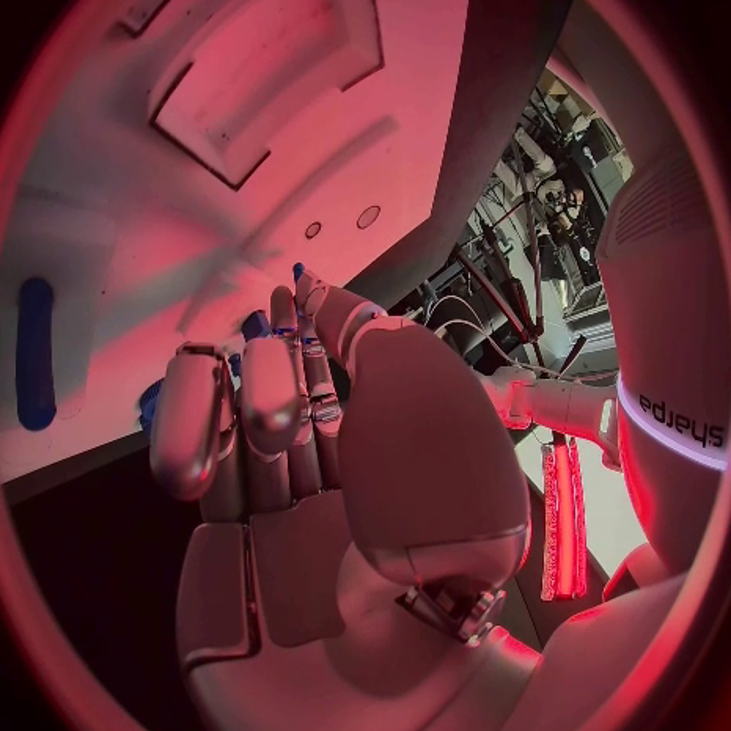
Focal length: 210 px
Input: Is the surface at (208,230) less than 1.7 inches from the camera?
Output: No
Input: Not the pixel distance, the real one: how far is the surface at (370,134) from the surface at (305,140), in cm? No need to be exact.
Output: 4
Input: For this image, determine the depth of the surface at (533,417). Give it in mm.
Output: 392
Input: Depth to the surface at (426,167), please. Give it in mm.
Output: 148
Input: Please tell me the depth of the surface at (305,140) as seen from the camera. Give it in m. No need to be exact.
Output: 0.08
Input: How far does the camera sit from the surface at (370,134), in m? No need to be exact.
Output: 0.09
